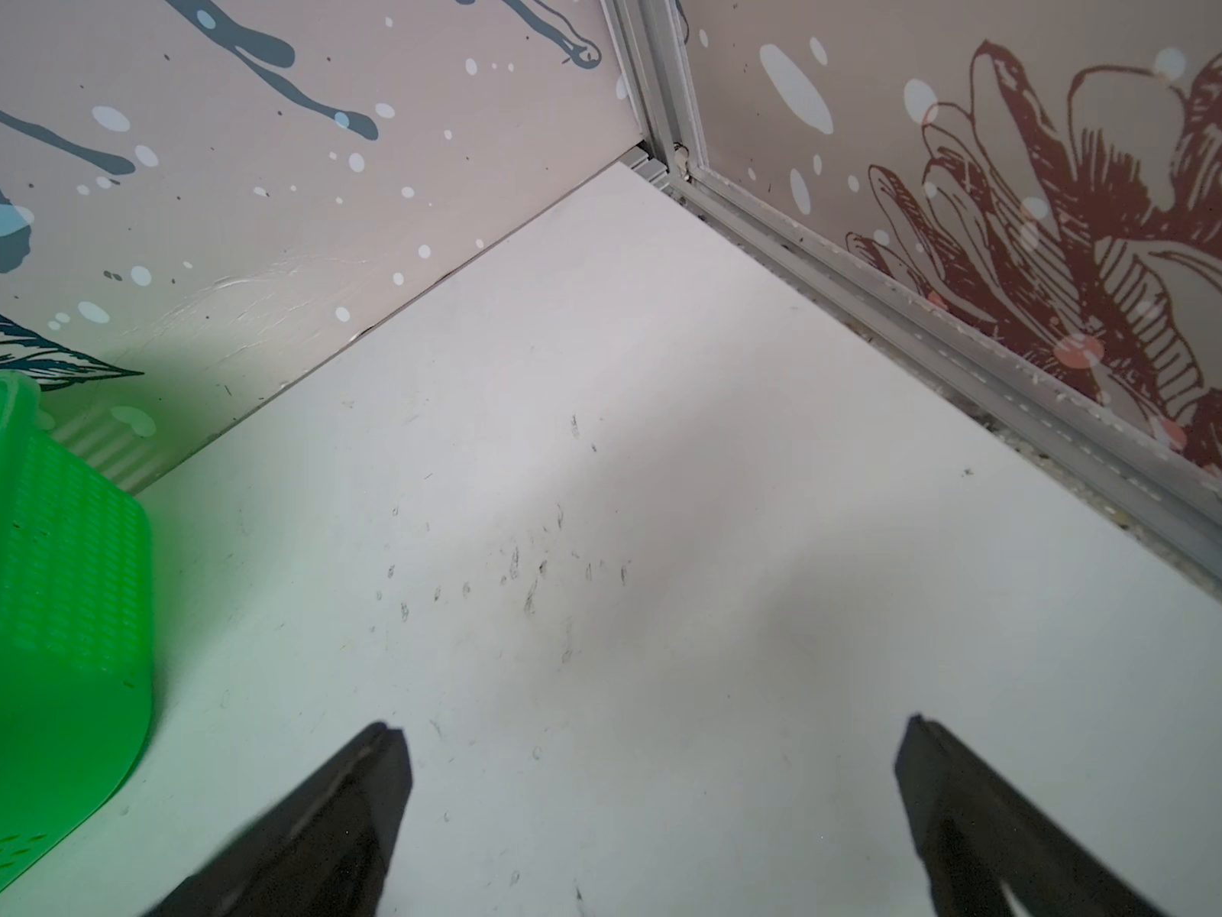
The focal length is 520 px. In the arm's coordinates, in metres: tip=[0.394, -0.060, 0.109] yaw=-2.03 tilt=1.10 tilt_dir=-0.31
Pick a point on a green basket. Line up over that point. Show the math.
Green basket: pixel (37, 753)
Where the gripper would land: (731, 791)
Error right in the image ≈ -0.273 m
Error up in the image ≈ 0.011 m
Image right, in the arm's axes = (cos(yaw), sin(yaw)) = (cos(-2.03), sin(-2.03)) = (-0.443, -0.896)
Image up, in the arm's axes = (-sin(yaw), cos(yaw)) = (0.896, -0.443)
Move = error right × image right + error up × image up = -0.273 × (-0.443, -0.896) + 0.011 × (0.896, -0.443) = (0.131, 0.240) m
Goal = tip + move = (0.394, -0.060) + (0.131, 0.240) = (0.525, 0.180) m
Distance to move = √(0.131² + 0.240²) = 0.273 m
Already lined up (within 0.02 m)? 0.273 ≥ 0.02, so no
